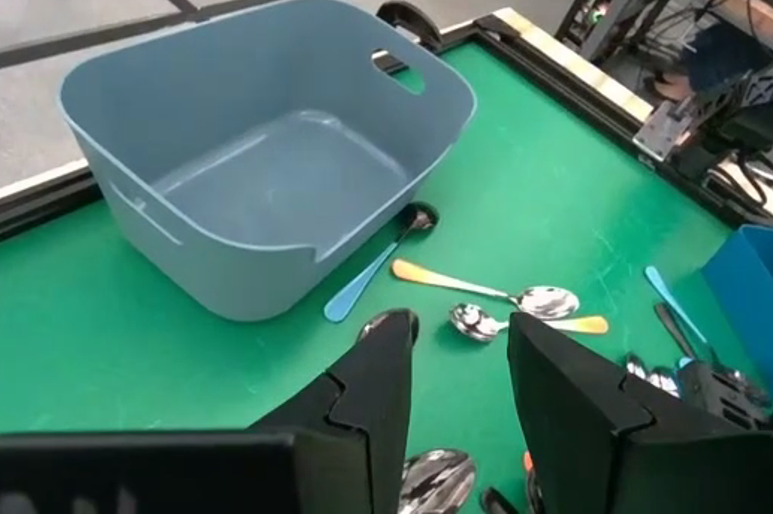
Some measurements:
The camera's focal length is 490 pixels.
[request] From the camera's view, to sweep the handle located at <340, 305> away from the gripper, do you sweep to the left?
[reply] yes
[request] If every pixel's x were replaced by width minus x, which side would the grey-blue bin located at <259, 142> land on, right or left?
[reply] right
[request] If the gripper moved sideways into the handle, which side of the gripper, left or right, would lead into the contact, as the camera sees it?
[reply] left
